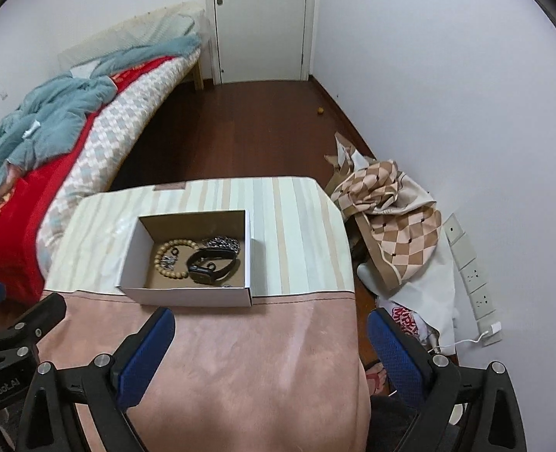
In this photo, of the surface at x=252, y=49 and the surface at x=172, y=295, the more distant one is the surface at x=252, y=49.
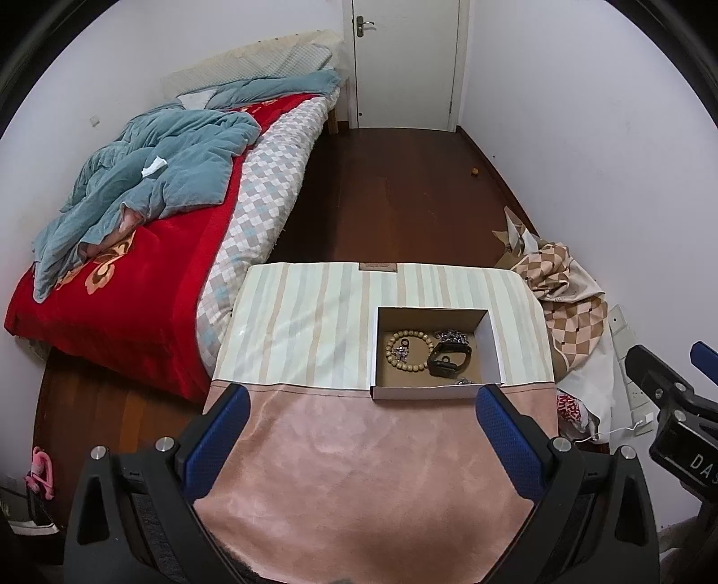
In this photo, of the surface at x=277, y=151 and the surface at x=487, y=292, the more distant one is the surface at x=277, y=151.
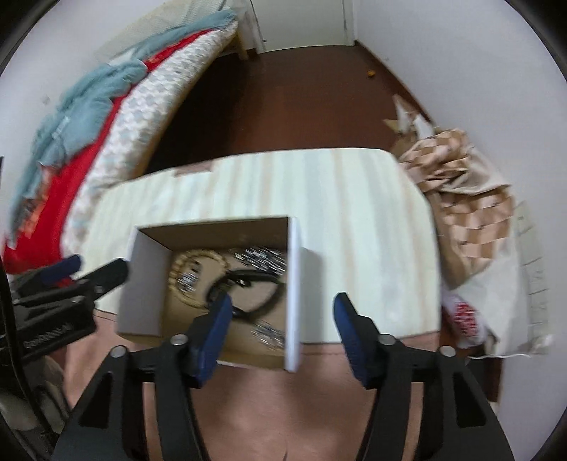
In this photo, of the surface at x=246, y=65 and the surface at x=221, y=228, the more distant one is the surface at x=246, y=65.
